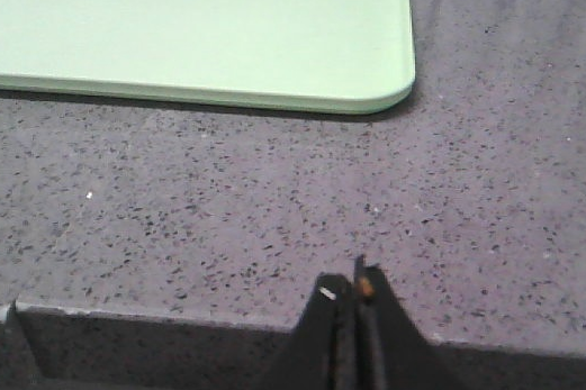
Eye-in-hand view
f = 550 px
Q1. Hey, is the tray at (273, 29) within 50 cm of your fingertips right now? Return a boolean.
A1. true

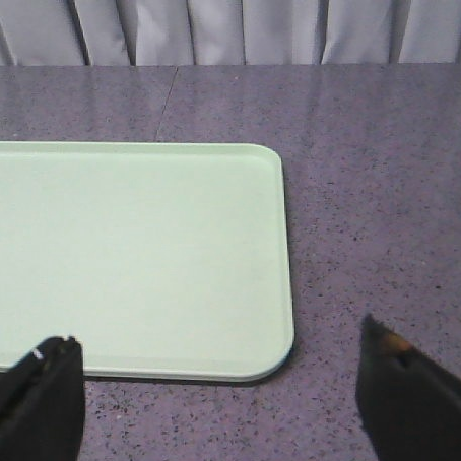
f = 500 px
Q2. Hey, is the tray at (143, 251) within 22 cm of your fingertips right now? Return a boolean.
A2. false

